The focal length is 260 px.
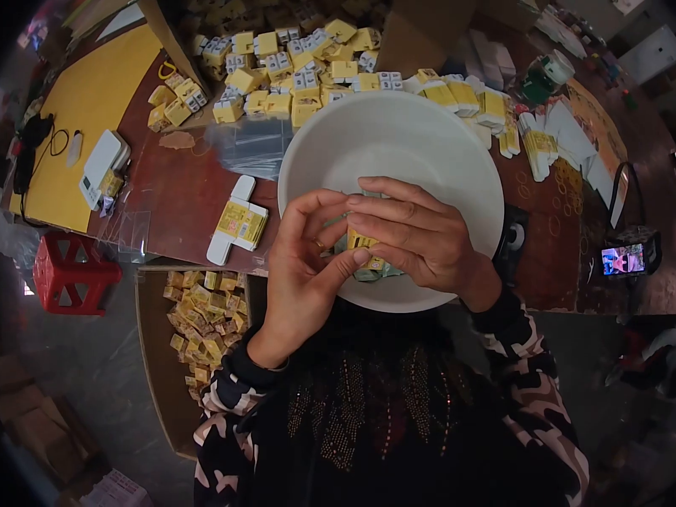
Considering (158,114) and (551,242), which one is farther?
(551,242)

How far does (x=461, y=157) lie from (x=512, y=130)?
0.191m

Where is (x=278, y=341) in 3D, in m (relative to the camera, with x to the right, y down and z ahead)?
(-0.054, 0.079, 0.221)

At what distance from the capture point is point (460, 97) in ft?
1.217

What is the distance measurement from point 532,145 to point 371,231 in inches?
19.19

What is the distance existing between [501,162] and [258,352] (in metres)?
0.551

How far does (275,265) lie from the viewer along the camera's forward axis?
0.688 ft

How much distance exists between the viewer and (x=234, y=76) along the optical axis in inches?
13.59

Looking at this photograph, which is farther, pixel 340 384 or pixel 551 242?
pixel 551 242

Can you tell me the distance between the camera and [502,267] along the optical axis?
1.256ft

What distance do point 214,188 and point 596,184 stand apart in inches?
36.00

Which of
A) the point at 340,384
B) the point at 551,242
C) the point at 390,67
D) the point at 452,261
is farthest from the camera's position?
the point at 551,242

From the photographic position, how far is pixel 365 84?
1.148 feet

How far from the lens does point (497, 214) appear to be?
12.99 inches

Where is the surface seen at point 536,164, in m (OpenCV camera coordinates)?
(0.425, -0.194, 0.414)

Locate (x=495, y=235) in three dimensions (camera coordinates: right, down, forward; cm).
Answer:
(23.0, -2.7, 32.9)

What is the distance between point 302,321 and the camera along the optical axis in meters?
0.212

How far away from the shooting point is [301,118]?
0.366 m

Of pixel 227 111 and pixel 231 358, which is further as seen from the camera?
pixel 227 111

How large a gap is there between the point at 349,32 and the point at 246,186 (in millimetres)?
309

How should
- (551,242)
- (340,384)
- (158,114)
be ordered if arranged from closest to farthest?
(340,384) → (158,114) → (551,242)

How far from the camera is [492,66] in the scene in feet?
1.268

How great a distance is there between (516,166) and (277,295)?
0.544 m
